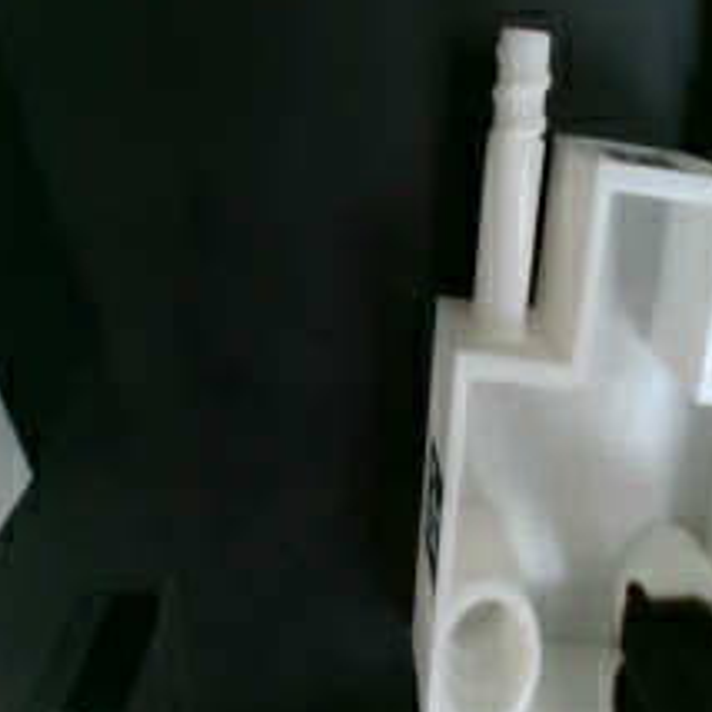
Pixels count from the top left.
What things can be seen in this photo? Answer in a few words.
A hollow plastic part with tubes, a ridged peg, black-and-white markers, a pointed piece at the left edge, dark gripper parts
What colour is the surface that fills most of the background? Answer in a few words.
Black or very dark grey
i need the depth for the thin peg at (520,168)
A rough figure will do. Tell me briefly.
Estimated at 137 mm.
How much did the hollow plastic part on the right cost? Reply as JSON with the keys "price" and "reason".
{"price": null, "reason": "The photo doesn't show what it cost, so I can't tell."}
